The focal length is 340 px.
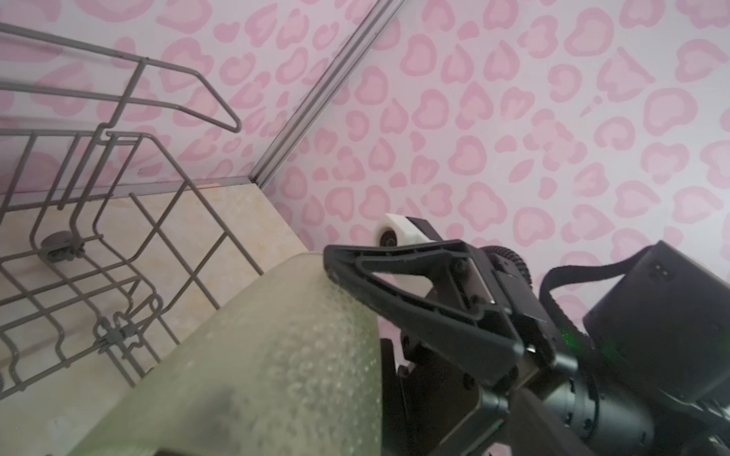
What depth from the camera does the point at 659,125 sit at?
54.5 cm

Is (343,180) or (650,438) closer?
(650,438)

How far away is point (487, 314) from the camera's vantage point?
13.5 centimetres

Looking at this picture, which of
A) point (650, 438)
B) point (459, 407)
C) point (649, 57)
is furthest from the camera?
point (649, 57)

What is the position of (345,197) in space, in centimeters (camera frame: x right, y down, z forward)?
(-4.2, -6.3, 74.4)

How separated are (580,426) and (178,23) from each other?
49.6cm

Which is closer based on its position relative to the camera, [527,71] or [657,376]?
[657,376]

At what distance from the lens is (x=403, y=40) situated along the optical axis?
25.39 inches

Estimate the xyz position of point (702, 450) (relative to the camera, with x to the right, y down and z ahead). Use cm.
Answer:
(18.0, 11.0, 18.4)

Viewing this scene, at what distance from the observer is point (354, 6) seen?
0.585 metres

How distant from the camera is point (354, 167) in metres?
0.726

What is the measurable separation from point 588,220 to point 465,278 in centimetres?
56.8

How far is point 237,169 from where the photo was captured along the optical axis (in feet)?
2.368

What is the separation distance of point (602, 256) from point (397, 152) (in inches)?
16.33

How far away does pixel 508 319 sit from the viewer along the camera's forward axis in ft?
0.437

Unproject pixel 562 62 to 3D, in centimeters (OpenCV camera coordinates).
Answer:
(33.9, -26.5, 57.0)

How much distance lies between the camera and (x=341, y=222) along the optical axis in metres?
0.758

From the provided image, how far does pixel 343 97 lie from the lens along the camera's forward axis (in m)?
0.704

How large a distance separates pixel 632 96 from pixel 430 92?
334mm

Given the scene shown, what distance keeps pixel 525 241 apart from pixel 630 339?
49.7 cm

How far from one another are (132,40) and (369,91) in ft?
1.368

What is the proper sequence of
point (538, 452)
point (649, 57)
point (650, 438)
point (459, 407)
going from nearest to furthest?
1. point (538, 452)
2. point (459, 407)
3. point (650, 438)
4. point (649, 57)
